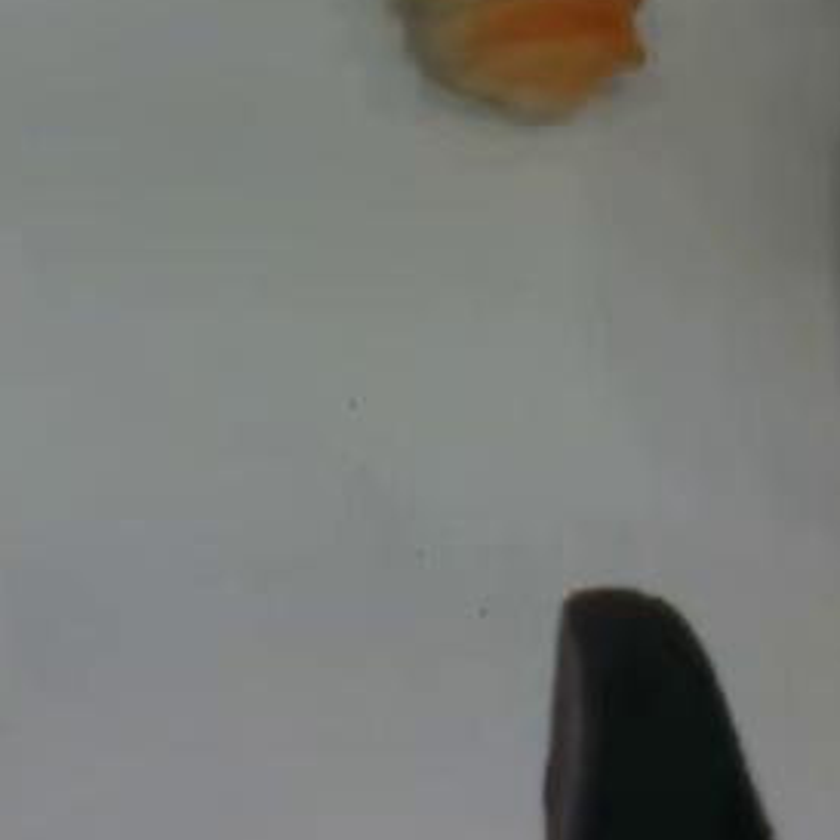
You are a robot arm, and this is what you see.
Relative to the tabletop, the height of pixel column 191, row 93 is 0mm.
